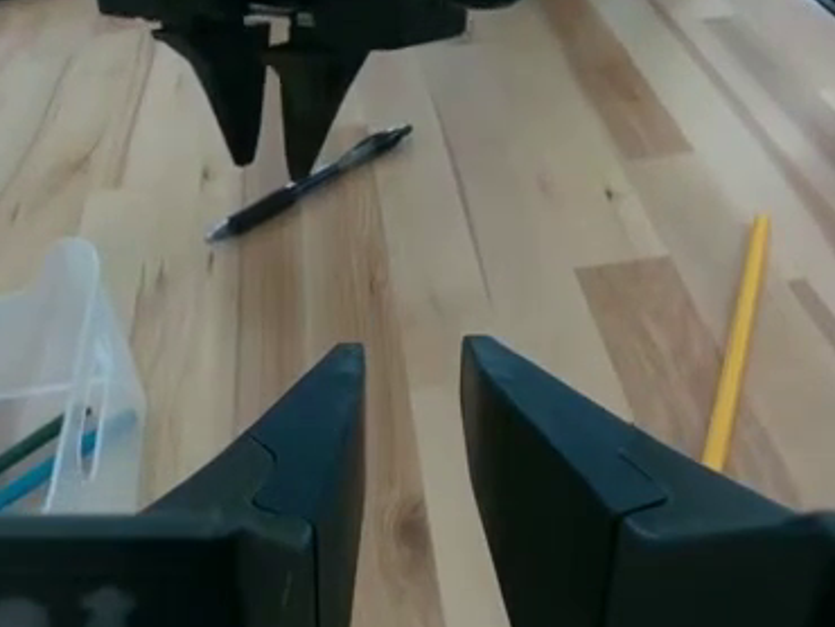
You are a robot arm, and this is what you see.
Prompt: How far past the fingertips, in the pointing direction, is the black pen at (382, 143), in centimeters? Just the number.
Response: 33.9

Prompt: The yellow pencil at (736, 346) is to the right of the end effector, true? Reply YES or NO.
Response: YES

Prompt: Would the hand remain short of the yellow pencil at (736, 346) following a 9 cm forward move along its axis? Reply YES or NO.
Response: YES

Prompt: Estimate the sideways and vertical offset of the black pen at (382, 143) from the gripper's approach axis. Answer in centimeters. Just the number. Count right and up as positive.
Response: 1.3, -3.8

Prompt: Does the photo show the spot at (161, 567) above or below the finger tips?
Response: below

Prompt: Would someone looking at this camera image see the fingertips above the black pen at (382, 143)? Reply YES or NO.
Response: NO

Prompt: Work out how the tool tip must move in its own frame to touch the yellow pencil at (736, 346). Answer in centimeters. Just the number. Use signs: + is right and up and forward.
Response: 15.6, -9.0, 17.8

